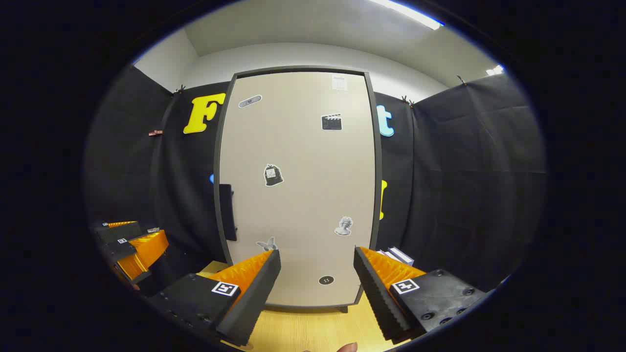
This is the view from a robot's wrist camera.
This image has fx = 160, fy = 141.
Which one is more in the foreground, the spot at (230, 278) or the spot at (404, 207)? Return JSON.
Answer:
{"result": "spot at (230, 278)"}
Not the pixel distance, the real one: how far is the spot at (227, 200) from the spot at (230, 278)? Give it in cm. Return JSON.
Answer:
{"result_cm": 25.8}
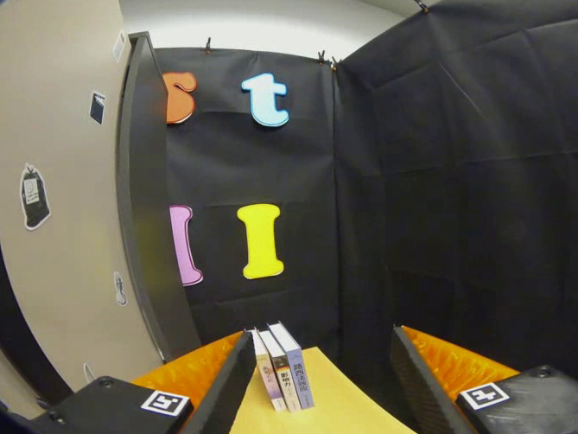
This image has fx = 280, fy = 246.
Which one is more in the foreground, the spot at (519, 128) or the spot at (282, 148)? Return JSON.
Answer:
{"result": "spot at (519, 128)"}
Not the pixel distance, the real one: how far is the spot at (519, 128) from the spot at (294, 282)? Give it in cm. Return JSON.
Answer:
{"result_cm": 101.3}
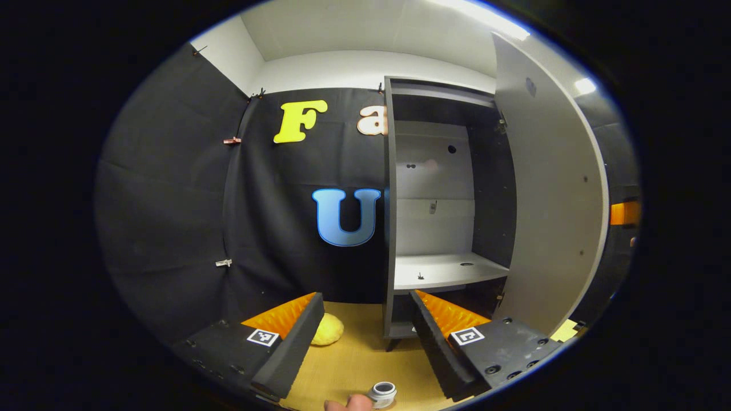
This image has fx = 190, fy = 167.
Which one is more in the foreground, the spot at (326, 284) or the spot at (445, 276)? Return JSON.
Answer:
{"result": "spot at (445, 276)"}
Not the pixel distance, the real one: how far is the spot at (445, 276) from the spot at (326, 284)? Give it in cm. Return JSON.
Answer:
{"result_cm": 59.0}
